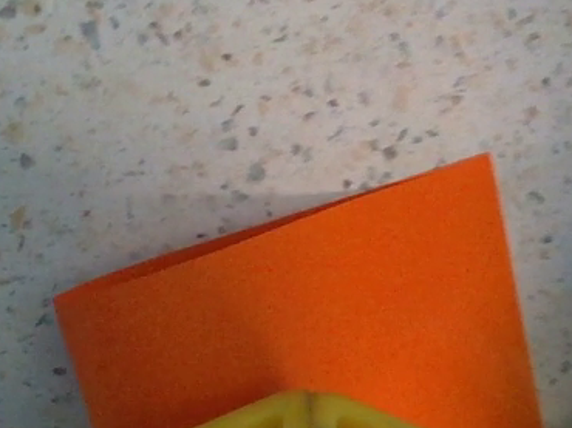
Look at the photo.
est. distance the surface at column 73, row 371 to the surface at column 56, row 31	0.053 m
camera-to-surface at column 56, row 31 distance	0.094 m
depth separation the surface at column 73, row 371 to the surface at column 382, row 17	0.023 m
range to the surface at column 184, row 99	0.102 m
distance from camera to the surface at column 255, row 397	0.105 m
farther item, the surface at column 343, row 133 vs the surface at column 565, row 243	the surface at column 565, row 243
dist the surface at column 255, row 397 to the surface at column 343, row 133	0.051 m
